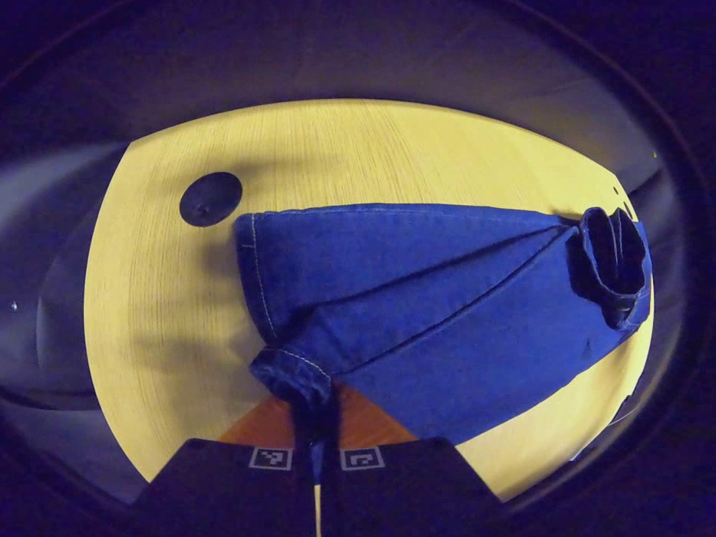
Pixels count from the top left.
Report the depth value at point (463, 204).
171mm
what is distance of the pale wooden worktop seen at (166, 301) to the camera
125mm
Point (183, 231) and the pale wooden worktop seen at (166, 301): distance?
57mm
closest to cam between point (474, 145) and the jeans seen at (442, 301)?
the jeans seen at (442, 301)
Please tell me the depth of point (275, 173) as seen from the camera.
155mm
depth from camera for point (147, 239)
131mm
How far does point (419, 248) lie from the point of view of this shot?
158mm
